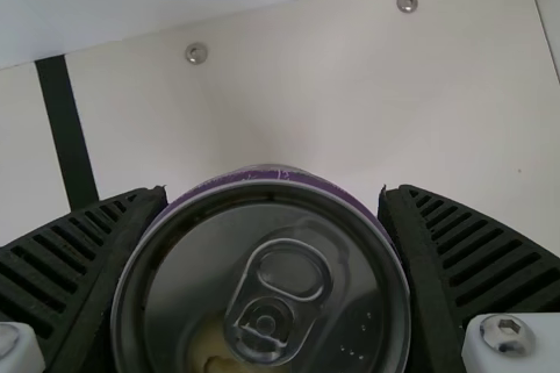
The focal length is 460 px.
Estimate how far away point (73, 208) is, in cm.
27.6
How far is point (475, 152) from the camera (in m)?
0.290
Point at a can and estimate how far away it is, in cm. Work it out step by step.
Position in the image: (263, 316)
Edges: (113, 307), (408, 307)
Apparent size = 408 - 113 = 295 px
Actual size ≈ 5.3 cm
Depth = focal length × actual size / apparent size = 460 × 5.3 / 295 = 8.3 cm
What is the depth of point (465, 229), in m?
0.094
